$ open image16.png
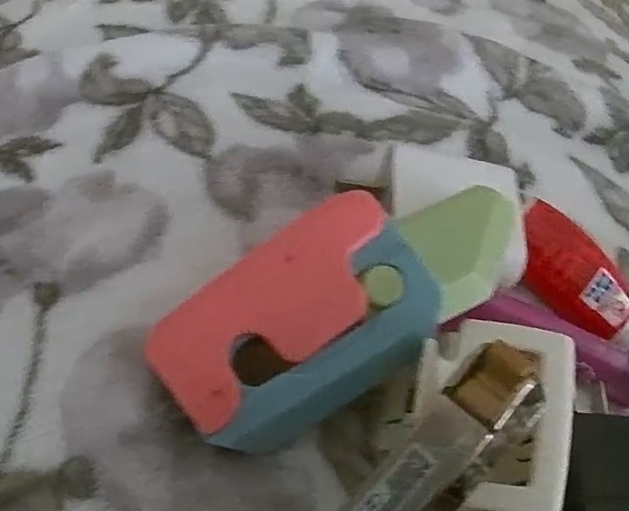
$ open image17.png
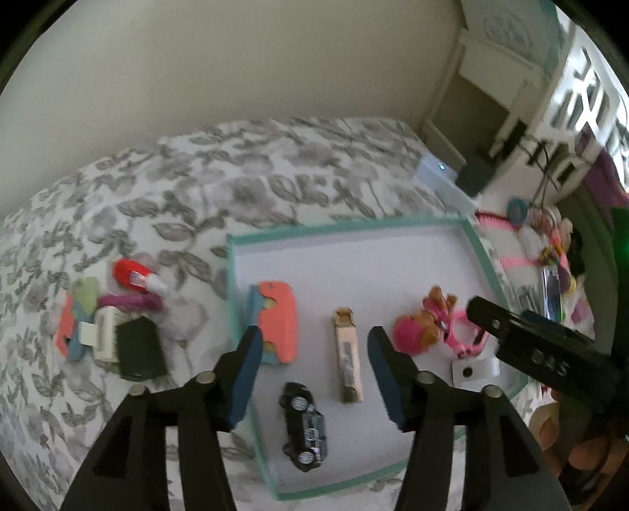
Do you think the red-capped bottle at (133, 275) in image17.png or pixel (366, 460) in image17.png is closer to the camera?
Pixel (366, 460) in image17.png.

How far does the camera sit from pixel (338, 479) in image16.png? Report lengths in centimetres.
Roughly 14.1 centimeters.

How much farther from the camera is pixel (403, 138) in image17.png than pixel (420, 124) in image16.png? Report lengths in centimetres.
18.0 centimeters.

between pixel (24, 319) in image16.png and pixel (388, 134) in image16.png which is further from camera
Pixel (388, 134) in image16.png.

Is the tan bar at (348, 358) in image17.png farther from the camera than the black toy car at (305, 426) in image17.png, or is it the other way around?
The tan bar.

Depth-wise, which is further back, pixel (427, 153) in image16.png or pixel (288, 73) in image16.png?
Pixel (288, 73) in image16.png.

